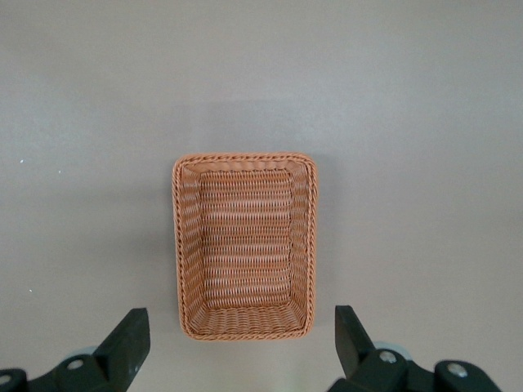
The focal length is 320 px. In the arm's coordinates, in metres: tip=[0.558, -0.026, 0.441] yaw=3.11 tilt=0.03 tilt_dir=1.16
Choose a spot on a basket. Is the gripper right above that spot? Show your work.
Basket: pixel (246, 206)
Spot straight below the gripper: (257, 196)
Error right in the image ≈ -0.021 m
Error up in the image ≈ -0.019 m
Image right, in the arm's axes = (cos(yaw), sin(yaw)) = (cos(3.11), sin(3.11)) = (-1.000, 0.032)
Image up, in the arm's axes = (-sin(yaw), cos(yaw)) = (-0.032, -1.000)
Move = error right × image right + error up × image up = -0.021 × (-1.000, 0.032) + (-0.019) × (-0.032, -1.000) = (0.022, 0.018) m
Goal = tip + move = (0.558, -0.026) + (0.022, 0.018) = (0.580, -0.008) m
Distance to move = √(0.022² + 0.018²) = 0.028 m
Lined up (within 0.02 m)? 0.028 ≥ 0.02, so no
